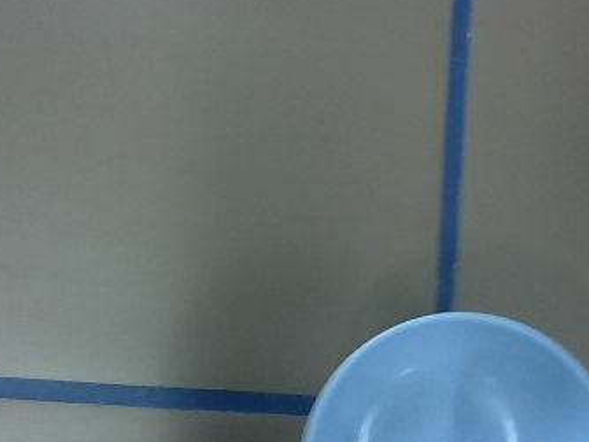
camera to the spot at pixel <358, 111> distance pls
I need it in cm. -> Approximately 38.0 centimetres.
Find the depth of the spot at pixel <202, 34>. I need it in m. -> 0.375 metres, roughly.
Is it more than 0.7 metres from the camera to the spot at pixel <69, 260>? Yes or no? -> No
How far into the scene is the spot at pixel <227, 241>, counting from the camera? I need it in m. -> 0.378 metres, roughly.
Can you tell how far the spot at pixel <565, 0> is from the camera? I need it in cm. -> 38.2 centimetres from the camera.
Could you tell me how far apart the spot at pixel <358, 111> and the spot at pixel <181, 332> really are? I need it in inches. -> Looks like 5.1 inches.
